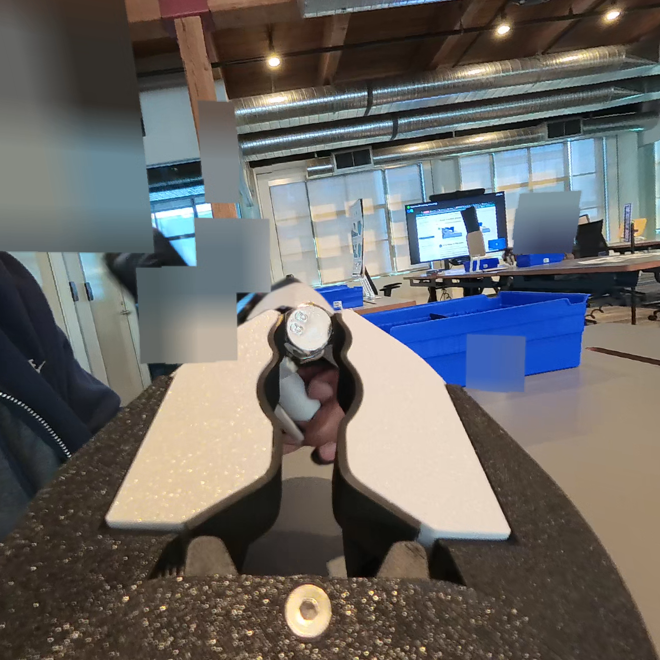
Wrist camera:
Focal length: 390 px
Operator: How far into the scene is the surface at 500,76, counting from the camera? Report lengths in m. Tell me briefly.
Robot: The depth of the surface at 500,76 is 4.772m.
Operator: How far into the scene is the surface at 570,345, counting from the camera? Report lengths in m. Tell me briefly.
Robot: The depth of the surface at 570,345 is 0.570m.
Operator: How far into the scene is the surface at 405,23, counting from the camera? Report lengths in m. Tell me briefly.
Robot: The depth of the surface at 405,23 is 4.123m.
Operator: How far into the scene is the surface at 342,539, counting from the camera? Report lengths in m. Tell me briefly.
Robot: The depth of the surface at 342,539 is 0.272m.
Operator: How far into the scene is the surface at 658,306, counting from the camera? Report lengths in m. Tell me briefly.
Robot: The depth of the surface at 658,306 is 4.842m.
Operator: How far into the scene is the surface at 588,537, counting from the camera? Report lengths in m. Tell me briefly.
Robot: The depth of the surface at 588,537 is 0.066m.
